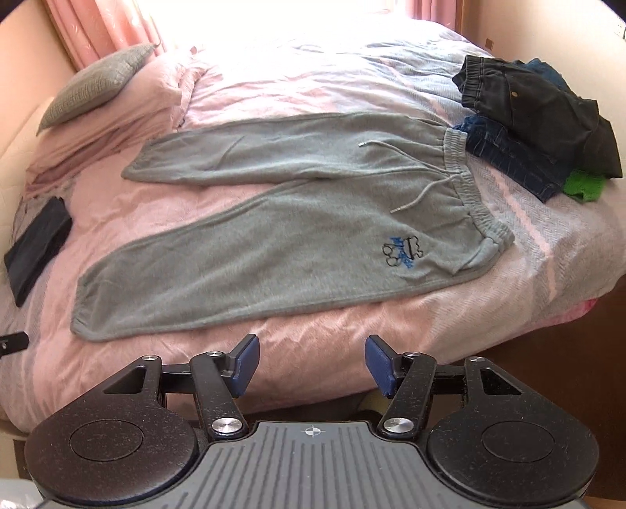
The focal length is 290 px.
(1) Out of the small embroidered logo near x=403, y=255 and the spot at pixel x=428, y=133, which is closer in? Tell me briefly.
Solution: Pretty sure it's the small embroidered logo near x=403, y=255.
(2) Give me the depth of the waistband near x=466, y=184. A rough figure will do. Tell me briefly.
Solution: Looks like 19 inches.
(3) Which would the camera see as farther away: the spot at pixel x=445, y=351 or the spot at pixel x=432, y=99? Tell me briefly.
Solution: The spot at pixel x=432, y=99, I'd say.
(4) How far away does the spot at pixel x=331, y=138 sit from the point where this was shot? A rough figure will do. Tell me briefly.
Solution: Roughly 25 inches from the viewpoint.
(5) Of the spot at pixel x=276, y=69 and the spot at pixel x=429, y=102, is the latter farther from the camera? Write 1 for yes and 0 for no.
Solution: 0
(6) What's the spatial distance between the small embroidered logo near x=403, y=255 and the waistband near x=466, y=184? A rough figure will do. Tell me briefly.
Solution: I'd say 8 inches.
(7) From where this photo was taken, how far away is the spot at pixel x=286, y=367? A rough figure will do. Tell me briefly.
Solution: Roughly 16 inches.
